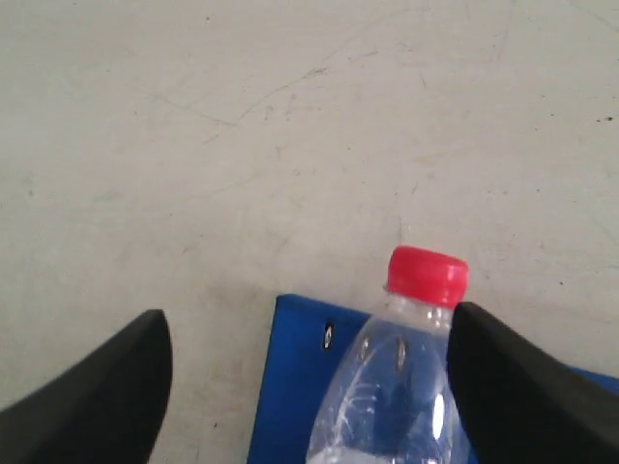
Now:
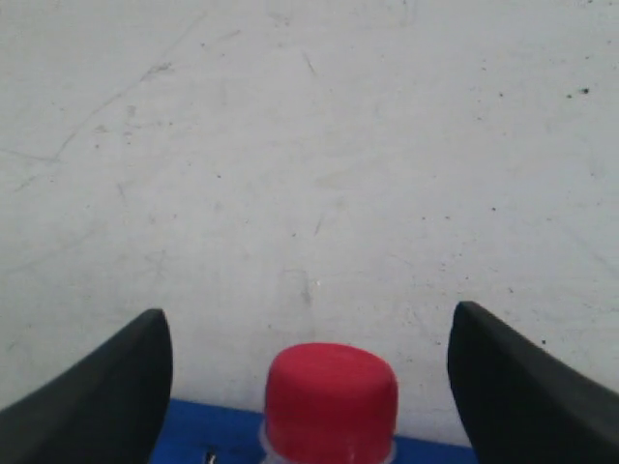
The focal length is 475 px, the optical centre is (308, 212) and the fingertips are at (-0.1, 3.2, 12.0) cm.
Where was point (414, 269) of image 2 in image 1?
[477, 225]
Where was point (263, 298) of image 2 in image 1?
[369, 234]
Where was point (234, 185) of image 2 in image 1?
[359, 155]
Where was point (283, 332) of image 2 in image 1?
[380, 258]
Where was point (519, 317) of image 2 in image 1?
[547, 265]
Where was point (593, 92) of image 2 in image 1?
[614, 120]
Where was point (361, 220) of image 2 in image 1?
[444, 189]
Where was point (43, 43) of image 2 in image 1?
[235, 45]
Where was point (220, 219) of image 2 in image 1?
[345, 178]
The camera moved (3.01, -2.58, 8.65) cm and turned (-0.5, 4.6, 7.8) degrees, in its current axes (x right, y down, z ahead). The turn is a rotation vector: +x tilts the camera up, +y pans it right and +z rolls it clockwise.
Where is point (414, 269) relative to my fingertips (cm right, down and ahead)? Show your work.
Match in image 1: (477, 225)
Lens distortion: small
Without the rotation = (477, 225) rotated by (0.5, -4.6, -7.8) degrees = (435, 201)
Parallax in y = 201 - 269 = -68 px
Pixels from centre = 201 - 212 = -11 px
Depth = (focal length * move down - pixels from centre * move ahead) / parallax = (475 * (-2.58) - (-11) * 8.65) / (-68) = (-1225.5 - (-95.15)) / (-68) = -1130.35 / (-68) = 16.6 cm
Right of the camera = (x - centre x) * depth / focal length = (414 - 308) * 16.6 / 475 = 3.7 cm
Down from the camera = (y - centre y) * depth / focal length = (269 - 212) * 16.6 / 475 = 2.0 cm
From the fingertips = (right, down, depth) - fingertips = (3.7, 2.0, 16.6) - (-0.1, 3.2, 12.0) = (3.8, -1.2, 4.6) cm
Between the fingers? no
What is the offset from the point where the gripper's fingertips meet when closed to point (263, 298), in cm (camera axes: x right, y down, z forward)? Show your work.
Match in image 1: (369, 234)
Lens distortion: small
Without the rotation = (369, 234) rotated by (0.5, -4.6, -7.8) degrees = (333, 224)
Parallax in y = 224 - 298 = -74 px
Pixels from centre = 224 - 212 = 12 px
Depth = (focal length * move down - pixels from centre * move ahead) / parallax = (475 * (-2.58) - 12 * 8.65) / (-74) = (-1225.5 - 103.8) / (-74) = -1329.3 / (-74) = 18.0 cm
Right of the camera = (x - centre x) * depth / focal length = (263 - 308) * 18.0 / 475 = -1.7 cm
Down from the camera = (y - centre y) * depth / focal length = (298 - 212) * 18.0 / 475 = 3.3 cm
From the fingertips = (right, down, depth) - fingertips = (-1.7, 3.3, 18.0) - (-0.1, 3.2, 12.0) = (-1.6, 0.1, 6.0) cm
Between the fingers? no
